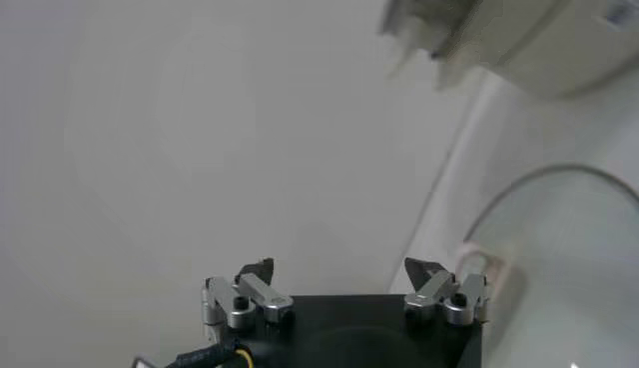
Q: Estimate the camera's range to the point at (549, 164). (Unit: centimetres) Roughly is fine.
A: 34
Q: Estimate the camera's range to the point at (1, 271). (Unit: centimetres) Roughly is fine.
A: 77
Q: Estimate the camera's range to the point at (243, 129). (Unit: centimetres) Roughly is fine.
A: 69
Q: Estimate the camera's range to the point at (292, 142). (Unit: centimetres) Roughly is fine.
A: 69
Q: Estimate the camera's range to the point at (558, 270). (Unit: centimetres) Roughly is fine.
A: 27
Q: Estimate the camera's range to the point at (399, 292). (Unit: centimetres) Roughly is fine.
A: 63
